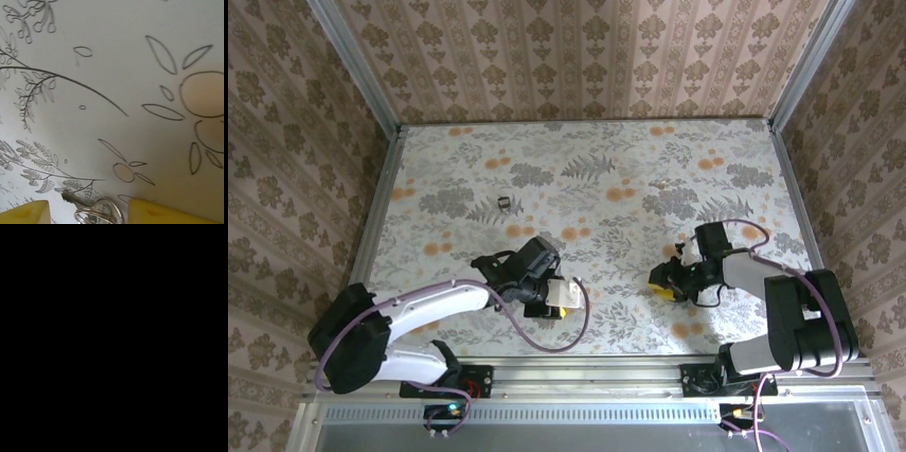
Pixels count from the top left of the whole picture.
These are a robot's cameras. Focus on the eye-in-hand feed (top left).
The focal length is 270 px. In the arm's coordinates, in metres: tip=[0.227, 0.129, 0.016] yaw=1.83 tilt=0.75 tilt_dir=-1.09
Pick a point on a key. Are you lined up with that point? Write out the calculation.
Key: at (98, 214)
Spot straight below the gripper: (110, 193)
Offset right in the picture ≈ -0.005 m
Offset up in the picture ≈ -0.017 m
Picture right, in the arm's axes = (cos(yaw), sin(yaw)) = (cos(1.83), sin(1.83)) = (-0.256, 0.967)
Picture up, in the arm's axes = (-sin(yaw), cos(yaw)) = (-0.967, -0.256)
Move = offset right × picture right + offset up × picture up = -0.005 × (-0.256, 0.967) + (-0.017) × (-0.967, -0.256) = (0.018, 0.000) m
New position = tip + move = (0.227, 0.129) + (0.018, 0.000) = (0.245, 0.129) m
Length of the move = √(0.018² + 0.000²) = 0.018 m
Lined up (within 0.02 m)? 0.018 < 0.02, so yes
